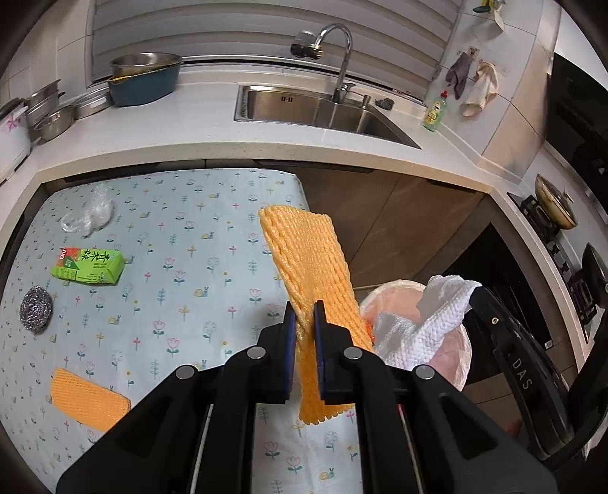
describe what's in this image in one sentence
A black gripper holds a folded orange textured cloth over a table with a floral cover, in a kitchen with a curved white counter and a sink.
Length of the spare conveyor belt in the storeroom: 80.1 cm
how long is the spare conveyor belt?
The spare conveyor belt is 80.1 cm long.
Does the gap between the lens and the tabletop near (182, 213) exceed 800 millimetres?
no
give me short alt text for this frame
Robot gripper holding a cloth in a kitchen.
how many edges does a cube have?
12 edges
